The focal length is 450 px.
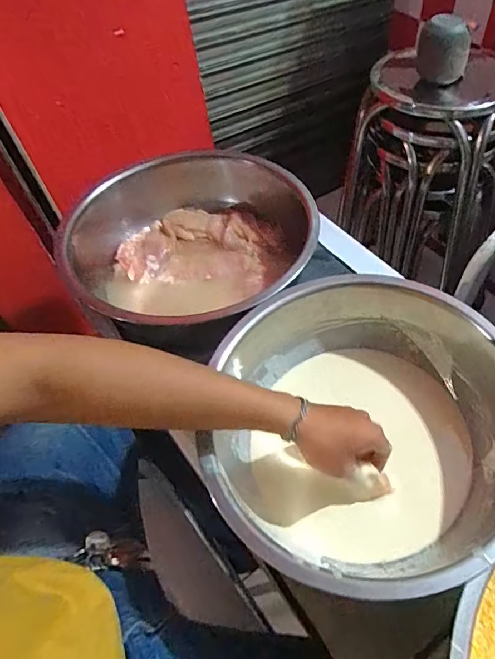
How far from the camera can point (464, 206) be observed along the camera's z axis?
2.736ft

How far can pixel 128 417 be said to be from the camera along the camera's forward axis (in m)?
0.411

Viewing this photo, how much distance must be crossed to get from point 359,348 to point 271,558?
333 millimetres

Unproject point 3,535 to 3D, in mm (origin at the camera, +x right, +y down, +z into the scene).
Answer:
(-240, 210, 526)

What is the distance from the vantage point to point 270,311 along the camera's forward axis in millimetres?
567

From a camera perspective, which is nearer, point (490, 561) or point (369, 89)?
point (490, 561)

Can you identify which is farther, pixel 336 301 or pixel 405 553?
pixel 336 301

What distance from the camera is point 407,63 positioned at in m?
0.814

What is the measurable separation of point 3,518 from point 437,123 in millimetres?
877

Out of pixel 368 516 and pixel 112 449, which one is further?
pixel 112 449

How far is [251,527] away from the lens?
0.413m

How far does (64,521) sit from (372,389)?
0.389 meters

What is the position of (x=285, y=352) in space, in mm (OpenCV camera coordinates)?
(61, 29, 618)

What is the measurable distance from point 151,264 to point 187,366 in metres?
0.369

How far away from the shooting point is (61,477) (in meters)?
0.582

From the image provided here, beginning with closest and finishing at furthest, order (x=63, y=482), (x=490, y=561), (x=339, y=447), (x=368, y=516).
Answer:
(x=490, y=561)
(x=339, y=447)
(x=368, y=516)
(x=63, y=482)

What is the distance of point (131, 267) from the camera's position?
2.444 ft

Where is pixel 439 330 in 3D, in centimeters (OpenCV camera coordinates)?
(26.3, 0.0, 55.9)

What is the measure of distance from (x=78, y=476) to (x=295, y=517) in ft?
0.879

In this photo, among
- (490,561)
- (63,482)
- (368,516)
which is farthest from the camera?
(63,482)

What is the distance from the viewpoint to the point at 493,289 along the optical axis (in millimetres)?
1127

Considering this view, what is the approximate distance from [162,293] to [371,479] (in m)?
0.423

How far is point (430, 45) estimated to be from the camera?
2.534ft
